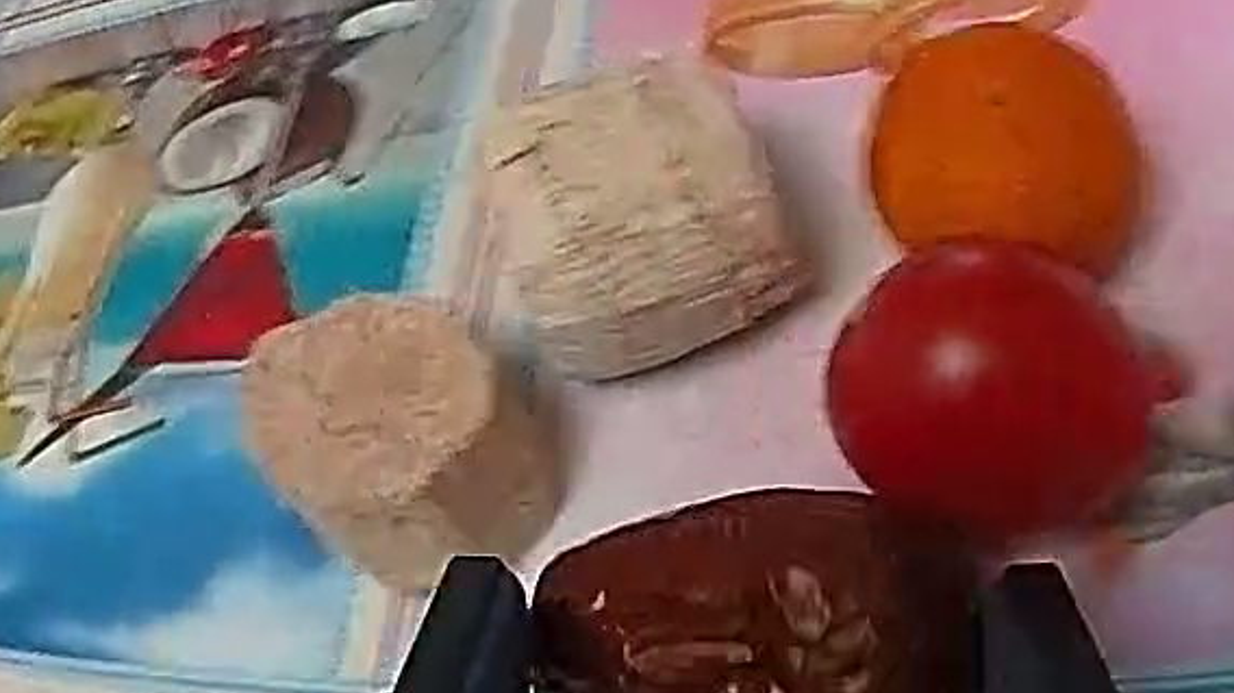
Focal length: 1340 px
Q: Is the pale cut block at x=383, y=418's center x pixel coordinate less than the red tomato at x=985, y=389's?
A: yes
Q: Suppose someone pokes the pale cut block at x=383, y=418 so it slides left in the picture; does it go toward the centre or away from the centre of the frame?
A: away from the centre
